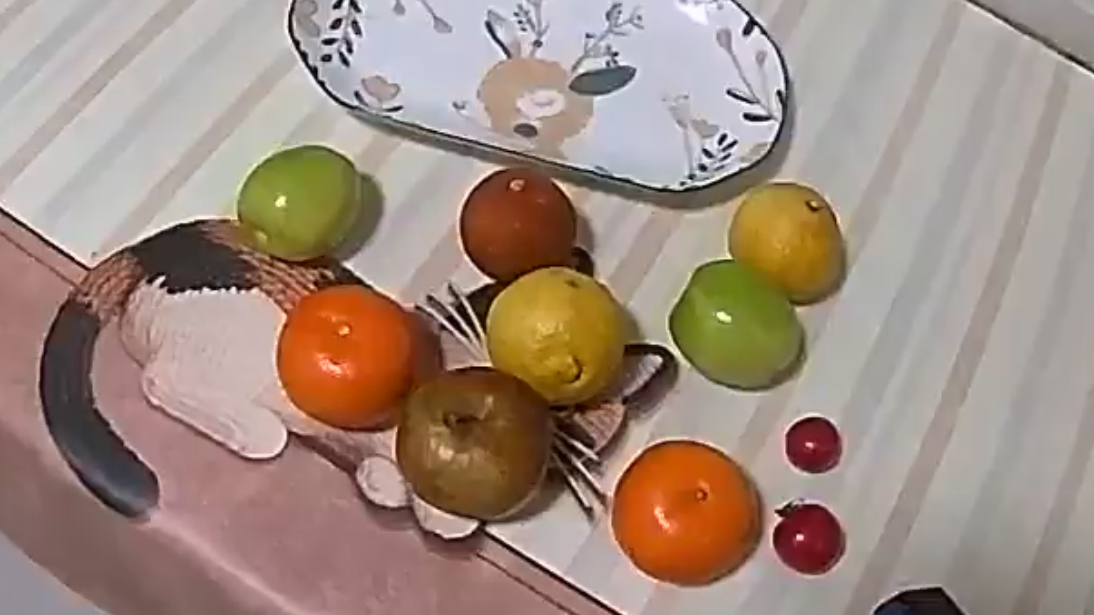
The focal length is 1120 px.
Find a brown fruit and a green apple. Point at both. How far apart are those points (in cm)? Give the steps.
Brown fruit: pixel (523, 224), depth ≈ 51.2 cm
Green apple: pixel (302, 202), depth ≈ 52.1 cm
Offset in the image plane ≈ 10.3 cm
Depth offset = 52.1 − 51.2 = 0.9 cm
Distance = √(offset in the image plane² + depth offset²) = √(10.3² + 0.9²) = 10.3 cm
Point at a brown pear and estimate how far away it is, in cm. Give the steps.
Pixel: (478, 441)
Edges: (398, 431), (552, 456)
Size in pixels = √((552 − 398)² + (456 − 431)²) = 156 px
Physical size ≈ 6.6 cm
Depth = focal length × physical size ÷ size in pixels = 1120 × 6.6 ÷ 156 = 47.4 cm
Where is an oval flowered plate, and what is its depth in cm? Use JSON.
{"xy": [374, 2], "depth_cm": 63.1}
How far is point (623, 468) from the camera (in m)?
0.504
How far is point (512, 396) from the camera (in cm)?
46.5
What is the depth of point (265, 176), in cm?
52.6
